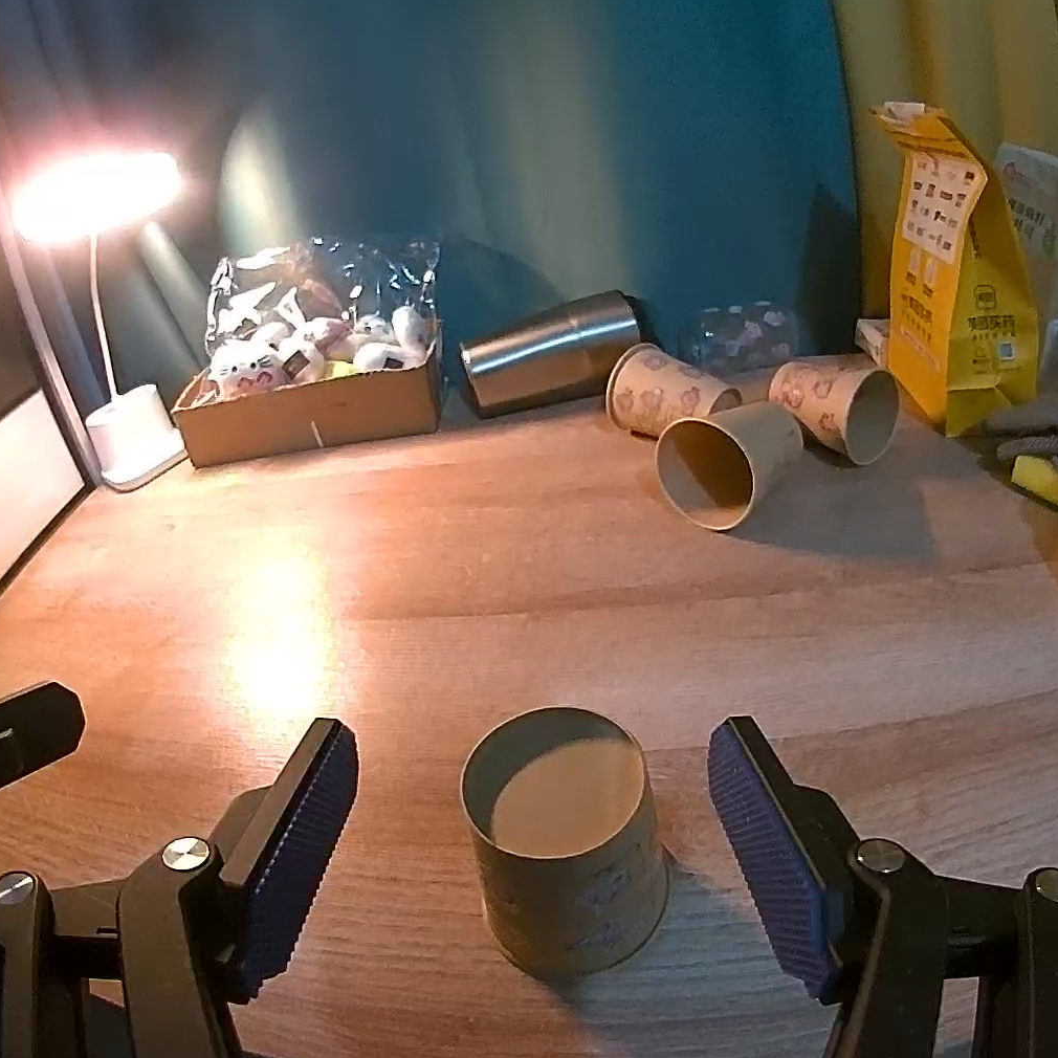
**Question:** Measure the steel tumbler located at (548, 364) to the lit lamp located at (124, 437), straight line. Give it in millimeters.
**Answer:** 438 millimeters

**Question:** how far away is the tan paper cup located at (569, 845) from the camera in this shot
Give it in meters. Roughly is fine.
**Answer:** 0.16 meters

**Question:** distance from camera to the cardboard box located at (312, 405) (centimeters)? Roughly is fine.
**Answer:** 53 centimeters

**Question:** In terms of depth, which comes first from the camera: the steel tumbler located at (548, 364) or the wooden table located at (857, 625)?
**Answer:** the wooden table

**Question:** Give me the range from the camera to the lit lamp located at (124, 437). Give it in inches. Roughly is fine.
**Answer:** 22 inches

